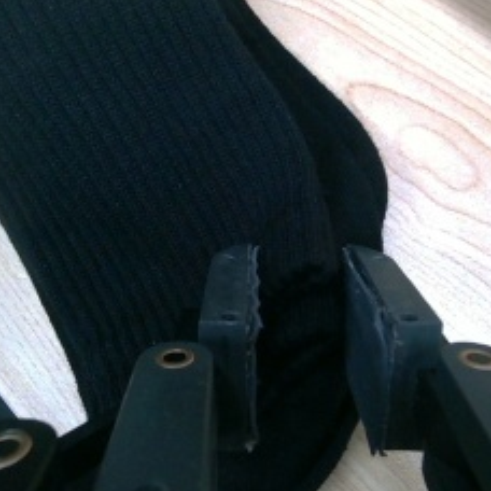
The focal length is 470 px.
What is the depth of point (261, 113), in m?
0.108
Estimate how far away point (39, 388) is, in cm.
12.9
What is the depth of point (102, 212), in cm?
10.6
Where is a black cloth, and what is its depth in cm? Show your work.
Pixel: (162, 147)
Edges: (31, 274), (328, 95)
Size in the image = sqrt((328 - 31)**2 + (274 - 95)**2) = 347 px
True size ~ 8.4 cm
Depth = focal length * true size / size in the image = 470 * 8.4 / 347 = 11.4 cm
